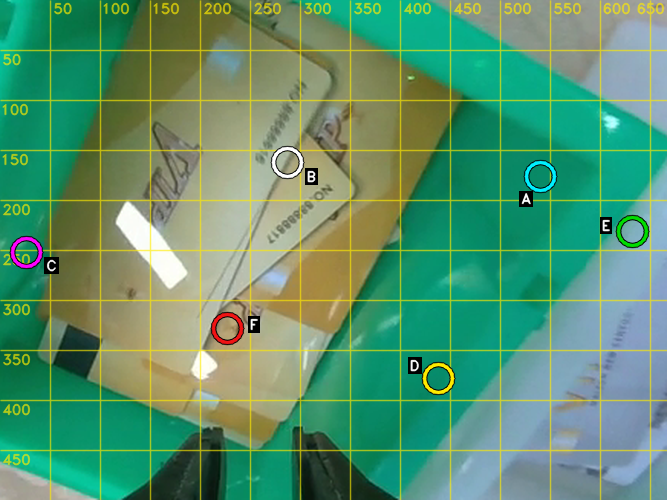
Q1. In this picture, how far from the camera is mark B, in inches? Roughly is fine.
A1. 7in

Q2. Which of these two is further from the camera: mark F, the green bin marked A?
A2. Mark F

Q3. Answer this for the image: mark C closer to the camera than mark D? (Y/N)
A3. N

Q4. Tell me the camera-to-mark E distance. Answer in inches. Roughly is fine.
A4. 5in

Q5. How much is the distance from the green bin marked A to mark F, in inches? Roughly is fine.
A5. 4in

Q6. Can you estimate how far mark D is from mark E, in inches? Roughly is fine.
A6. 2in

